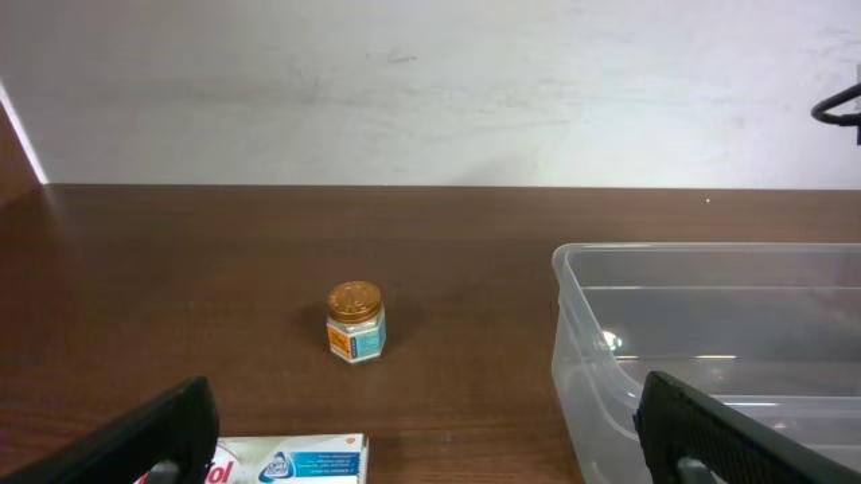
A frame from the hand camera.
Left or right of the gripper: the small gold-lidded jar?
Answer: Left for the small gold-lidded jar.
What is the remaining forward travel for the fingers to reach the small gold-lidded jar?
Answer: 193 mm in the pointing direction.
